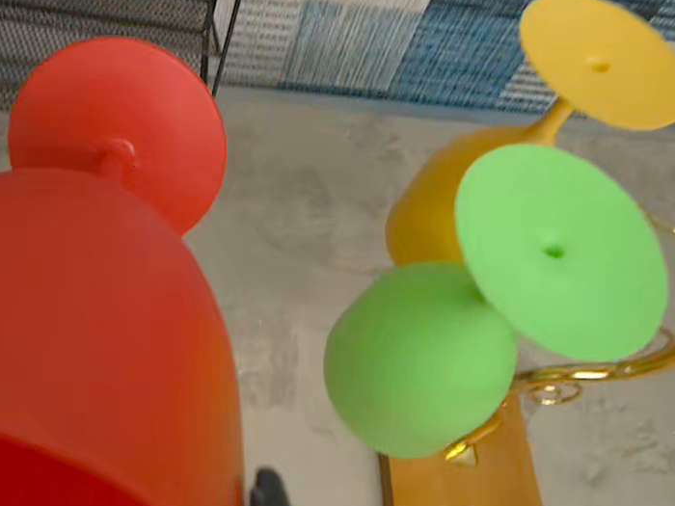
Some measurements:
Prompt: Estimate, in the real 3D scene, the distance from the surface at (x=297, y=81) to the surface at (x=649, y=386).
a: 64.4 centimetres
b: 43.8 centimetres
Response: b: 43.8 centimetres

Prompt: distance from camera to the surface at (x=564, y=205)?
a: 54.9 centimetres
b: 25.0 centimetres
Response: b: 25.0 centimetres

Prompt: Give me the depth of the surface at (x=649, y=386).
a: 136.6 centimetres
b: 32.9 centimetres
c: 67.0 centimetres
Response: c: 67.0 centimetres

